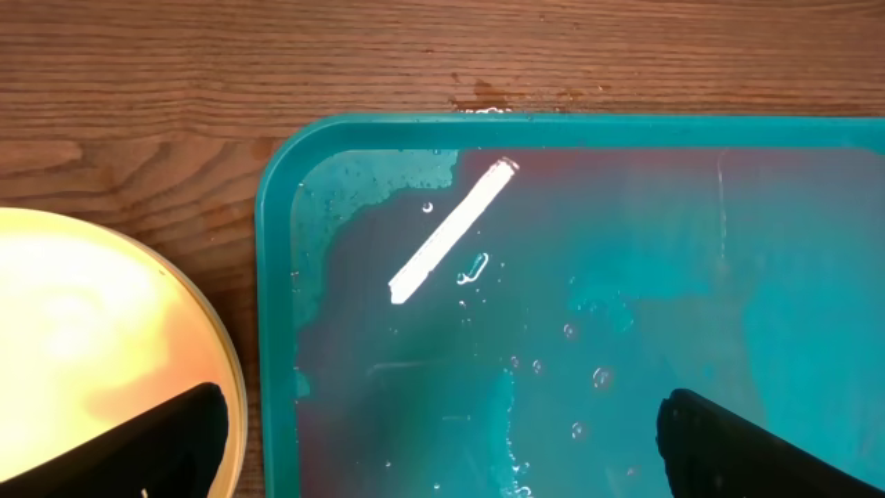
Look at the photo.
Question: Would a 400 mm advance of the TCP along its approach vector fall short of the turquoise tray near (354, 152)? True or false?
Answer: False.

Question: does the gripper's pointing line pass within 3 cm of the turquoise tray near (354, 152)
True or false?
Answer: False.

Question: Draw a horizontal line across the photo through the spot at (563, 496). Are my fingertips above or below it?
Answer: Above.

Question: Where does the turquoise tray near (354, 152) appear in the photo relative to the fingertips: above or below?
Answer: Above.

